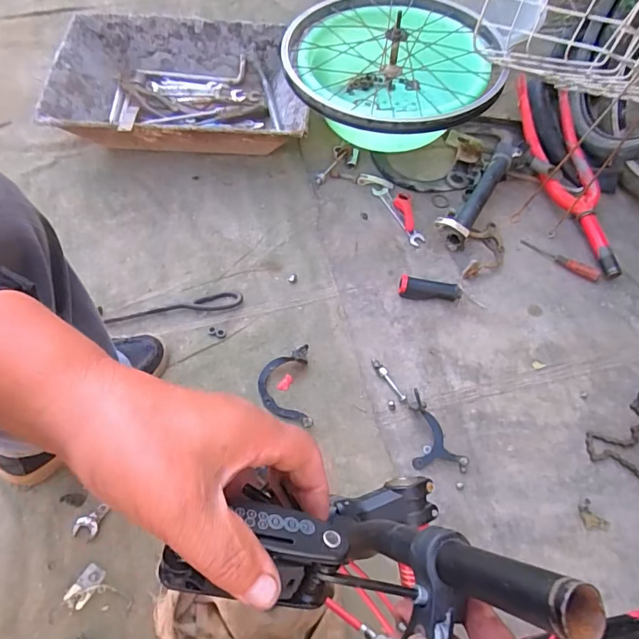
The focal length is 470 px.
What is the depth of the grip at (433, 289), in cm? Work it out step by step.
Opposite edges: (399, 285), (460, 296)
Physical size parallel to the image plane ≈ 10.8 cm
Apparent size = √((460 − 399)² + (296 − 285)²) = 62 px
Depth = focal length × physical size ÷ apparent size = 470 × 10.8 ÷ 62 = 81.9 cm
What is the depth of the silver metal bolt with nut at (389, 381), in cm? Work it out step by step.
Opposite edges: (373, 359), (405, 404)
Physical size parallel to the image plane ≈ 8.7 cm
Apparent size = √((405 − 373)² + (404 − 359)²) = 55 px
Depth = focal length × physical size ÷ apparent size = 470 × 8.7 ÷ 55 = 74.3 cm
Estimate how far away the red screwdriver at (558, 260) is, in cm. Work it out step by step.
Opposite edges: (521, 243), (601, 274)
Physical size parallel to the image plane ≈ 15.4 cm
Apparent size = √((601 − 521)² + (274 − 243)²) = 86 px
Depth = focal length × physical size ÷ apparent size = 470 × 15.4 ÷ 86 = 84.2 cm
